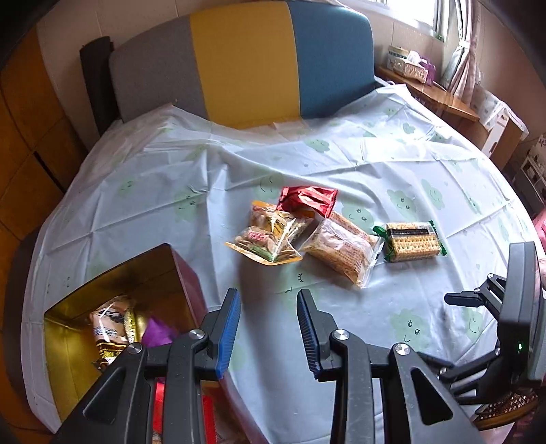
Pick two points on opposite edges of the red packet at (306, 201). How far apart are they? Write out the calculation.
Actual size: about 7.2 cm
Edge pixels: (278, 201), (335, 202)
Apparent size = sqrt((335 - 278)^2 + (202 - 201)^2) = 57 px
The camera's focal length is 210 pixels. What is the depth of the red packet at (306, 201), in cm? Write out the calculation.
Depth = focal length * actual size / apparent size = 210 * 7.2 / 57 = 26.5 cm
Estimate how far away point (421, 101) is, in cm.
58.6
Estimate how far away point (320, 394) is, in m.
0.157
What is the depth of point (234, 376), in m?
0.173
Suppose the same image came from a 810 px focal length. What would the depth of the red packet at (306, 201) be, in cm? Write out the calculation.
Depth = focal length * actual size / apparent size = 810 * 7.2 / 57 = 102.3 cm
